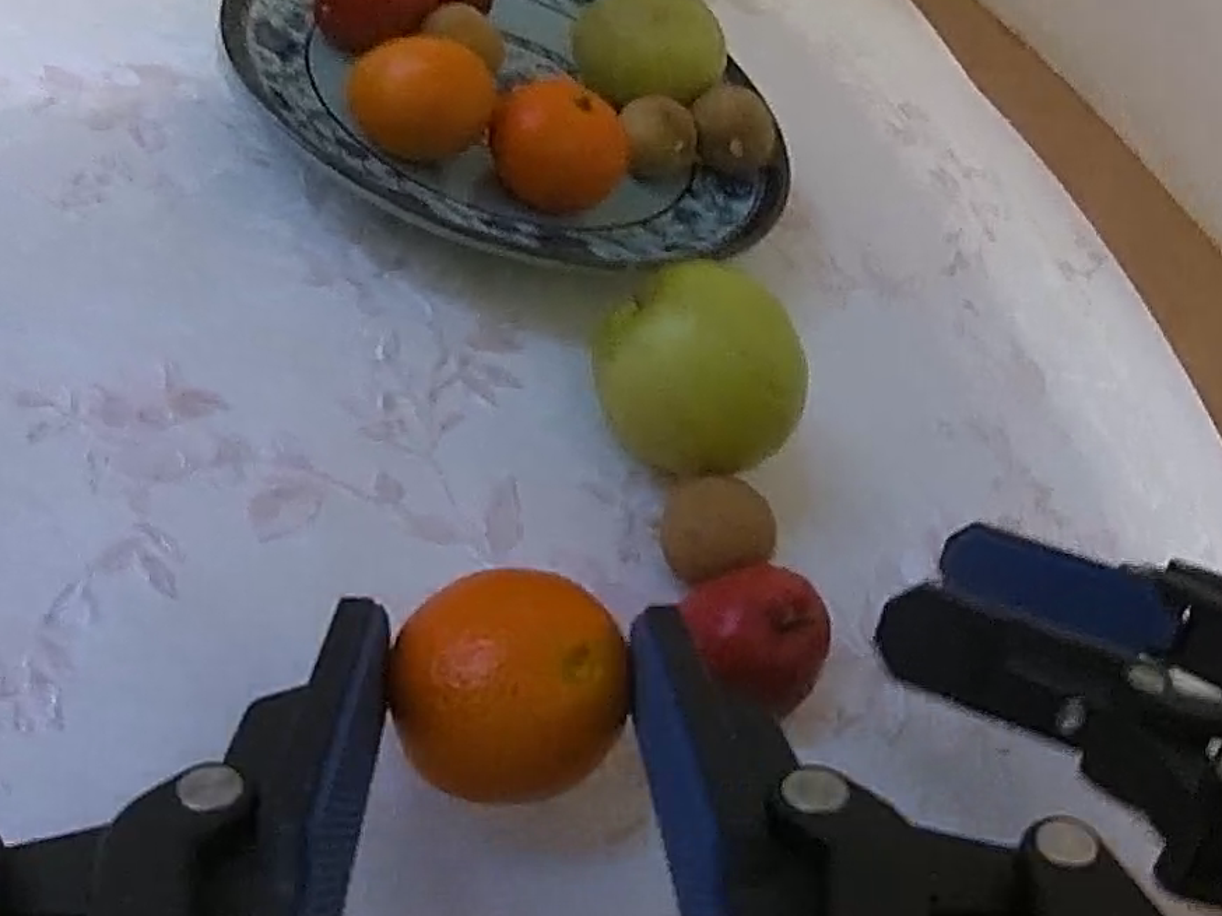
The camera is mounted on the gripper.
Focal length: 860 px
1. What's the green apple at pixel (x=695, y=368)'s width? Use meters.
Approx. 0.043 meters
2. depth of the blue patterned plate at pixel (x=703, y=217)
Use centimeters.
Approx. 23.6 centimeters
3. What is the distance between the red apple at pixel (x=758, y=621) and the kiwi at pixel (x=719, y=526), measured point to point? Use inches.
Approx. 1.0 inches
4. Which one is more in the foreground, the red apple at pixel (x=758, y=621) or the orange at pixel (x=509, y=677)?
The orange
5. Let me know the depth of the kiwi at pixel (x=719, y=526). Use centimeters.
Approx. 16.2 centimeters
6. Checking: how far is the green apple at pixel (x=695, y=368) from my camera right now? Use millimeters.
Approx. 161 millimeters
